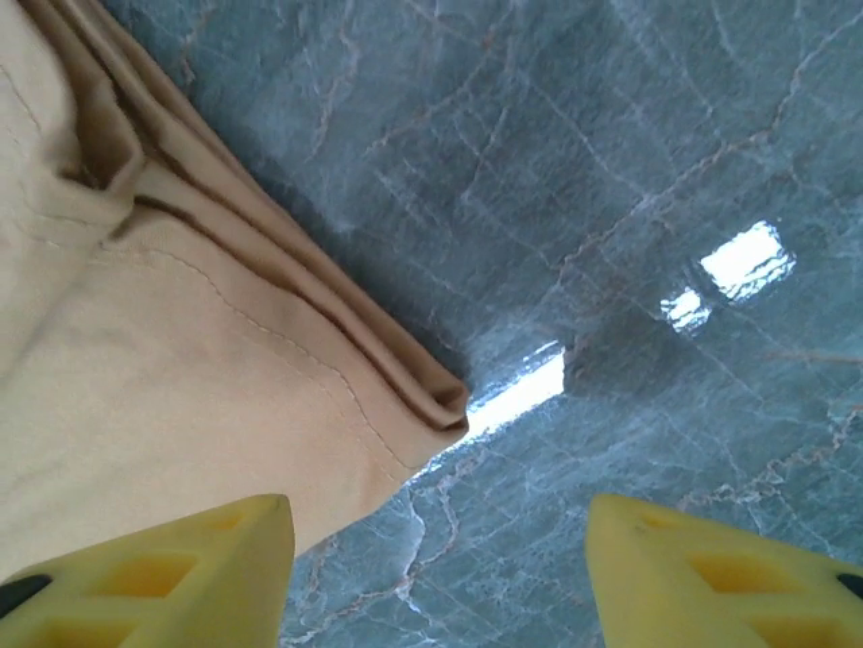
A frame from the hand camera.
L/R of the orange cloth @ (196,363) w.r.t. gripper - Left
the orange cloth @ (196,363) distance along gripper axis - 3.4cm
